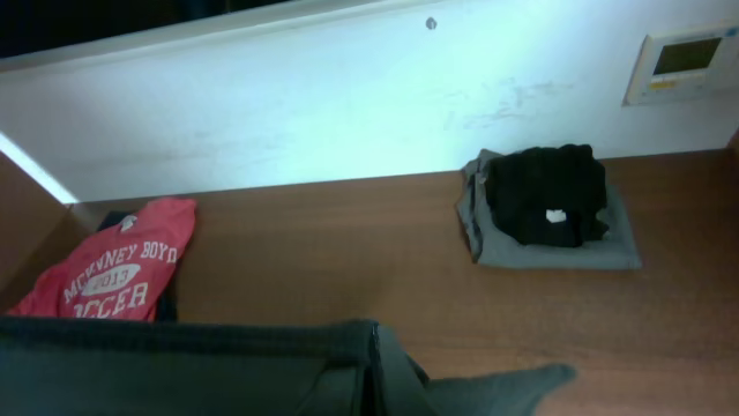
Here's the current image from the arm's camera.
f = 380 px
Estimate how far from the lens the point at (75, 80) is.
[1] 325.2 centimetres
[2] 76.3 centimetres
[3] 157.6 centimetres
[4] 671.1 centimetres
[2]
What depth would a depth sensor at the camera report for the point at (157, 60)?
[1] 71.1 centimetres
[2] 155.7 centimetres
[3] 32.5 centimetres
[1]
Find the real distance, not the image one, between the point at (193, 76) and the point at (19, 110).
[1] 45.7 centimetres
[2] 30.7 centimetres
[1]
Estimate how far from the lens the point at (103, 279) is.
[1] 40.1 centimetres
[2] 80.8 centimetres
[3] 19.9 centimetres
[2]
